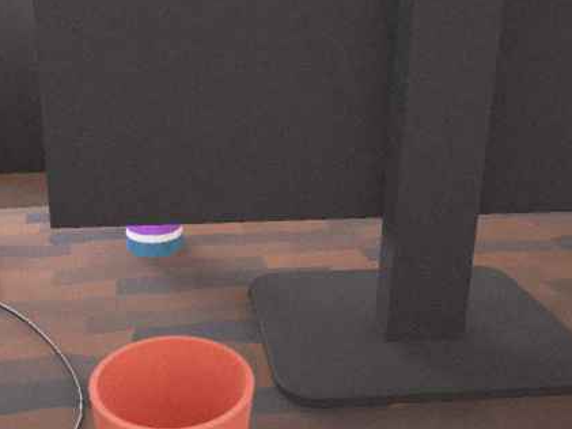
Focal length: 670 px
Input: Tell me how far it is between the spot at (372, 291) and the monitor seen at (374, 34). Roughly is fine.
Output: 213 millimetres
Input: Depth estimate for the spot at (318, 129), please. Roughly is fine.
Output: 442 millimetres
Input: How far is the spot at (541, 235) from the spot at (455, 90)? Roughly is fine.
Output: 329 millimetres
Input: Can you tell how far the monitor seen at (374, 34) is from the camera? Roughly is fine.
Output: 426 millimetres
